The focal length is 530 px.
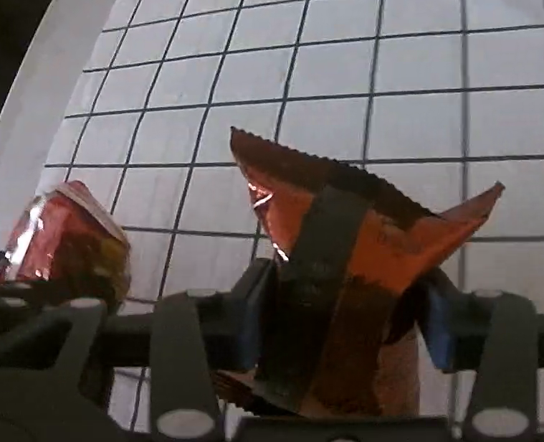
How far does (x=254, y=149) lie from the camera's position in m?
0.143

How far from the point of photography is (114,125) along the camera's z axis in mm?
326

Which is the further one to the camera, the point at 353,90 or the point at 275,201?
the point at 353,90

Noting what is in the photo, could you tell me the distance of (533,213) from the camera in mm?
204

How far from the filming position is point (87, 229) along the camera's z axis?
0.217m

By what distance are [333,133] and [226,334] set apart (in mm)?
178

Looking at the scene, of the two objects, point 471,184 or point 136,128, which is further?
point 136,128

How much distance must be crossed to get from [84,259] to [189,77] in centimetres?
14.8

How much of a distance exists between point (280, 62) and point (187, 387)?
0.817 feet

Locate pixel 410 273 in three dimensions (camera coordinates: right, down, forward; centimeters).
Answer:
(2.9, 1.2, 11.2)

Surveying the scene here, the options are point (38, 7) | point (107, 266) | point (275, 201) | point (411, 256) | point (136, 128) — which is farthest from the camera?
point (38, 7)

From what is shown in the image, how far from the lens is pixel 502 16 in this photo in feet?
0.807

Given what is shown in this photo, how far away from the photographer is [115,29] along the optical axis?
0.372m

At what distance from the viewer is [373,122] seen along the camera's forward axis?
0.252m

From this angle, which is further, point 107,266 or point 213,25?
point 213,25

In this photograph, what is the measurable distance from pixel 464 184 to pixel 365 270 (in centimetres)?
12.7

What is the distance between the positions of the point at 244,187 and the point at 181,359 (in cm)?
19.4

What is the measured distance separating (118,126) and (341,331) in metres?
0.252

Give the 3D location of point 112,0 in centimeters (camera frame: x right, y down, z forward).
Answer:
(-13.4, -17.2, 39.4)

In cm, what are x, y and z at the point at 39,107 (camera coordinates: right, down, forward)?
(-17.9, -8.0, 37.3)

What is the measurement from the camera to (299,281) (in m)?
0.117

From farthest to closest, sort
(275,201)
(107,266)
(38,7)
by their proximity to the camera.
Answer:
(38,7)
(107,266)
(275,201)

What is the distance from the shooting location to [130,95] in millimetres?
332
